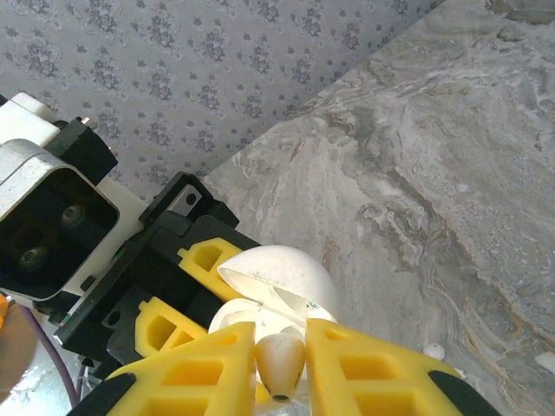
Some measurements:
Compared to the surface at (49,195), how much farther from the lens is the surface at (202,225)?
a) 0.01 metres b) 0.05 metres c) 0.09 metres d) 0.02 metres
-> b)
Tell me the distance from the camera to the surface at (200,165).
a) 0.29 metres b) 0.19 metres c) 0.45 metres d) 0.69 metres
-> d)
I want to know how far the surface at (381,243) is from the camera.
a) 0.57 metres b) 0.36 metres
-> b)
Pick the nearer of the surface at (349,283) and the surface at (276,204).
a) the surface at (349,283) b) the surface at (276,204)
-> a)
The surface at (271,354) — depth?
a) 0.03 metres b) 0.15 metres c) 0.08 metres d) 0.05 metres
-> c)
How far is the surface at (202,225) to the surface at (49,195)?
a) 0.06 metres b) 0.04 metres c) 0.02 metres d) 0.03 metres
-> a)
